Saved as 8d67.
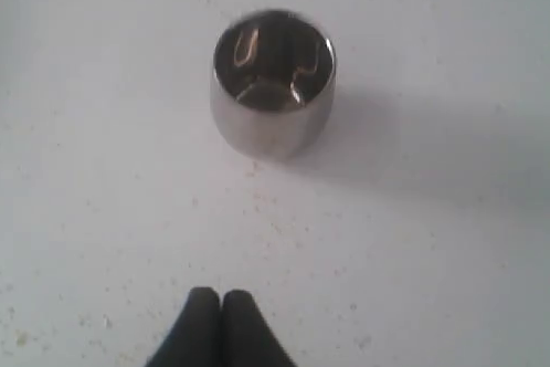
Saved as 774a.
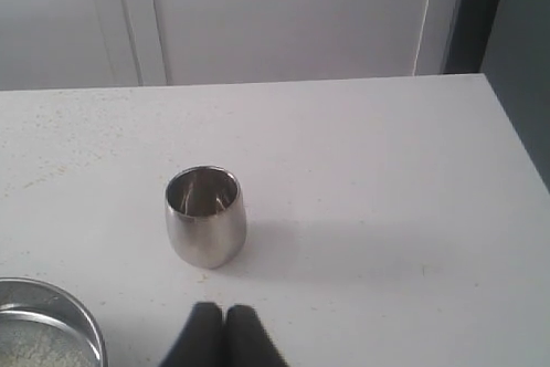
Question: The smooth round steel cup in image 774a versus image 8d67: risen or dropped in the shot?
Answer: dropped

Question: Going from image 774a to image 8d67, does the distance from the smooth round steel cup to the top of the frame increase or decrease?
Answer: decrease

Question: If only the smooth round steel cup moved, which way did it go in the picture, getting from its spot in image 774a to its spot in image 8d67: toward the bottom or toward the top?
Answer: toward the top

